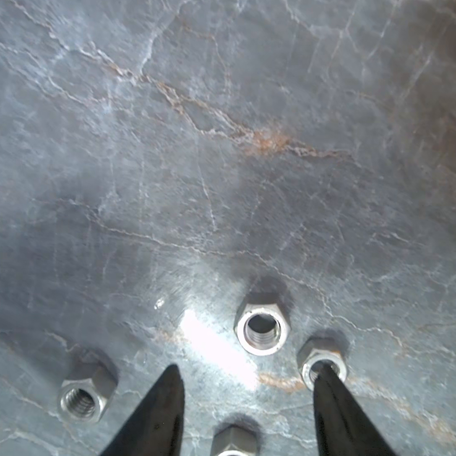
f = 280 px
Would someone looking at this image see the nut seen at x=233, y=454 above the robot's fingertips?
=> No.
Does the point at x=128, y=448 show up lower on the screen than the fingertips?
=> Yes.
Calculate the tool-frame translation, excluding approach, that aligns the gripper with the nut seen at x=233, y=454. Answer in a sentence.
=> It's 1 cm left and 8 cm down.
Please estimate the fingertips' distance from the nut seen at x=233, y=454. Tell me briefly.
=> Approximately 8 cm.
